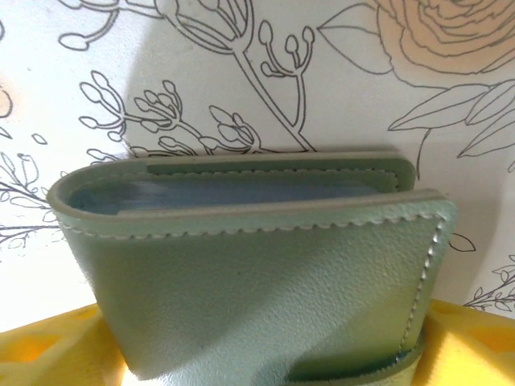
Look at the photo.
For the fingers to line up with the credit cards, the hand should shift 0.2 inches to the left.
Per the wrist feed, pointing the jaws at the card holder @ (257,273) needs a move up.
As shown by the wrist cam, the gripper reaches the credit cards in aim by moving up.
